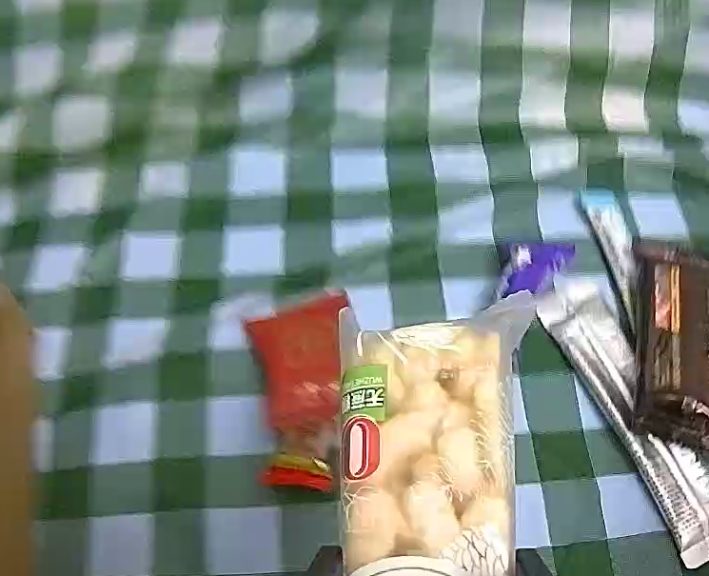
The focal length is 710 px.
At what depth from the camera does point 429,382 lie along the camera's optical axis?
0.488 ft

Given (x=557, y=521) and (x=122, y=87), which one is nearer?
(x=557, y=521)

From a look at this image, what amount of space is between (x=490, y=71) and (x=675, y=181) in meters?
0.14

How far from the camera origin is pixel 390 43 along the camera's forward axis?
434mm

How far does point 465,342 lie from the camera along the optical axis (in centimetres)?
15.4

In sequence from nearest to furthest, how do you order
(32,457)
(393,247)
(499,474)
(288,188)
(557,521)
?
(499,474) → (557,521) → (32,457) → (393,247) → (288,188)

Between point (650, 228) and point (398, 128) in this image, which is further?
point (398, 128)

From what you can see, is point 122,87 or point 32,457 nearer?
point 32,457

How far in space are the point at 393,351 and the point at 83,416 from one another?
240mm

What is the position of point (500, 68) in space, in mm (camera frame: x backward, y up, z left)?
(-445, 147, -92)

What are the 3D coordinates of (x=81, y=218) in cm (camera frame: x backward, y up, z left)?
(-40.9, 4.6, 16.6)

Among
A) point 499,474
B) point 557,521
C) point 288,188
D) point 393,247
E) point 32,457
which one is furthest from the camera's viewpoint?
point 288,188

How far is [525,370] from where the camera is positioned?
344 millimetres

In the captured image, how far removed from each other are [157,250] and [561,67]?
0.28 meters

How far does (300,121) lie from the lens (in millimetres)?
434

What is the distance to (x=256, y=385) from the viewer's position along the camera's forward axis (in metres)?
0.34

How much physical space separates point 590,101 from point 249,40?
0.23 m

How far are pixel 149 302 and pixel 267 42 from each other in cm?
16.7

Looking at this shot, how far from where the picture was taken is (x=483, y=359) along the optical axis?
5.96 inches

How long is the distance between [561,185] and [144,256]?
0.805ft

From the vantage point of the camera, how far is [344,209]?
40.6 cm

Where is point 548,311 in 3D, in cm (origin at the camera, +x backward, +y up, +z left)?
(-36.0, -1.1, -10.1)

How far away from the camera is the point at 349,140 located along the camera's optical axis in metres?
0.43
